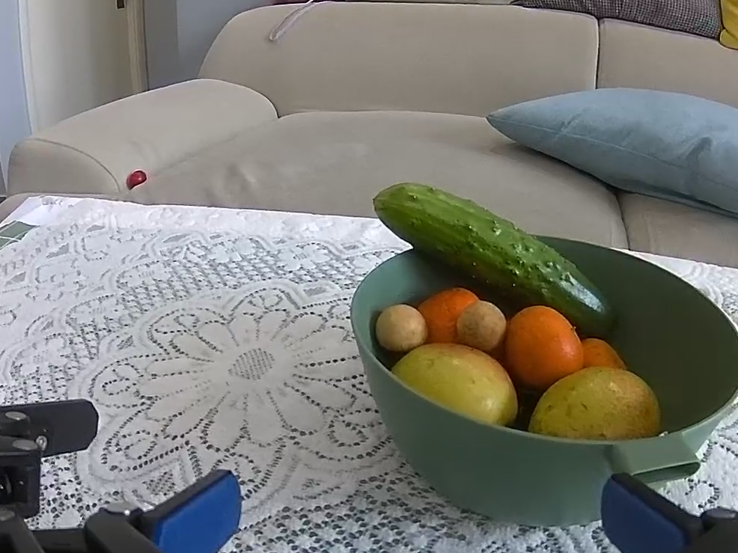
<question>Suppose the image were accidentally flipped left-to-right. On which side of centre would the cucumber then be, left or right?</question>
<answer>Left</answer>
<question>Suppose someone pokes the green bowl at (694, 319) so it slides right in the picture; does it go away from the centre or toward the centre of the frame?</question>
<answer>Away from the centre</answer>
